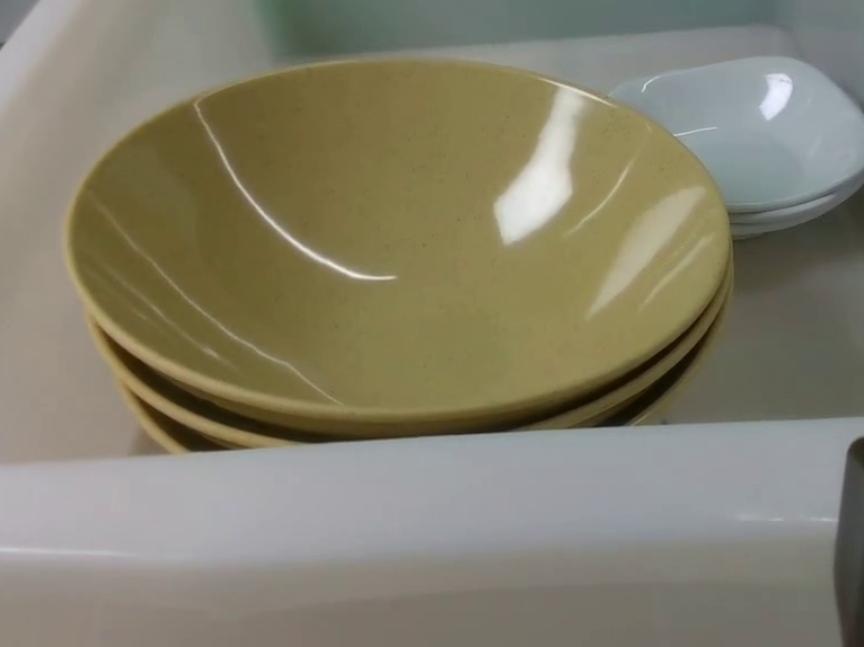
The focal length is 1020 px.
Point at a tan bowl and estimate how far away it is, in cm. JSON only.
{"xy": [391, 242], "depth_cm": 43.8}
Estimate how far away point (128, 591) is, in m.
0.222
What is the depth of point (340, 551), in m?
0.219
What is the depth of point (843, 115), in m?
0.516
